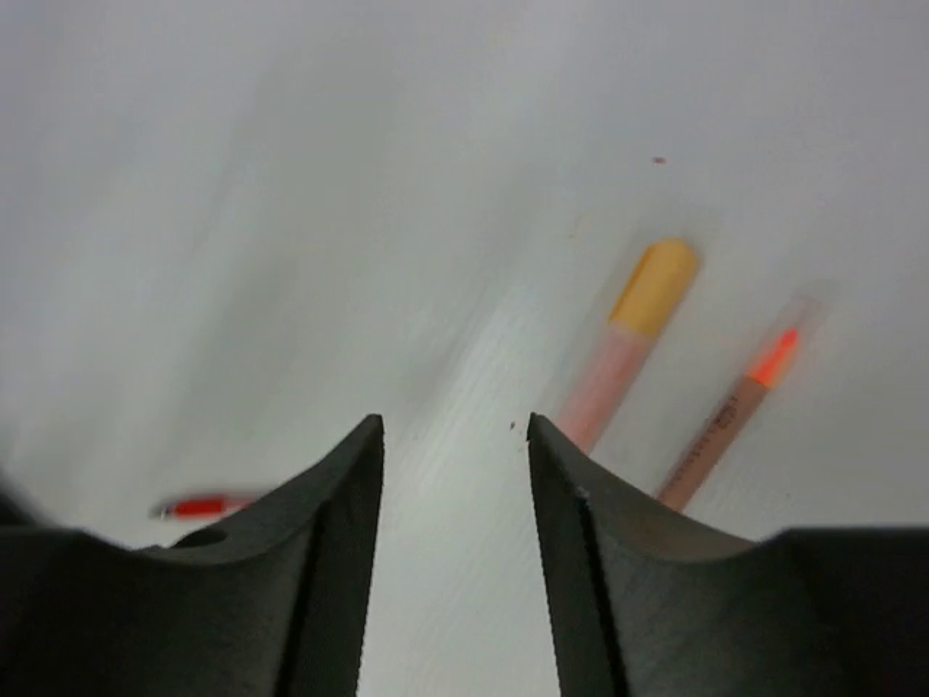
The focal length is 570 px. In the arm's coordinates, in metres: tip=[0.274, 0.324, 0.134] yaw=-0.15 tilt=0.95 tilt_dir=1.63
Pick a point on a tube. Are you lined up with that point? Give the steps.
Tube: at (626, 343)
Going straight down, the gripper lands at: (531, 408)
Gap right in the image ≈ 0.044 m
Gap up in the image ≈ 0.028 m
Image right, in the arm's axes = (cos(yaw), sin(yaw)) = (cos(-0.15), sin(-0.15)) = (0.989, -0.149)
Image up, in the arm's axes = (-sin(yaw), cos(yaw)) = (0.149, 0.989)
Move = gap right * image right + gap up * image up = 0.044 * (0.989, -0.149) + 0.028 * (0.149, 0.989) = (0.048, 0.021) m
Goal = tip + move = (0.274, 0.324) + (0.048, 0.021) = (0.322, 0.345) m
Distance to move = sqrt(0.048^2 + 0.021^2) = 0.052 m
Lined up (within 0.02 m)? 0.052 >= 0.02, so no
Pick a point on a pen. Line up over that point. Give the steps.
Pen: at (735, 414)
Going straight down, the gripper lands at: (531, 408)
Gap right in the image ≈ 0.086 m
Gap up in the image ≈ -0.002 m
Image right, in the arm's axes = (cos(yaw), sin(yaw)) = (cos(-0.15), sin(-0.15)) = (0.989, -0.149)
Image up, in the arm's axes = (-sin(yaw), cos(yaw)) = (0.149, 0.989)
Move = gap right * image right + gap up * image up = 0.086 * (0.989, -0.149) + (-0.002) * (0.149, 0.989) = (0.085, -0.015) m
Goal = tip + move = (0.274, 0.324) + (0.085, -0.015) = (0.359, 0.309) m
Distance to move = sqrt(0.085^2 + (-0.015)^2) = 0.086 m
Lined up to begin with (within 0.02 m)? 0.086 >= 0.02, so no
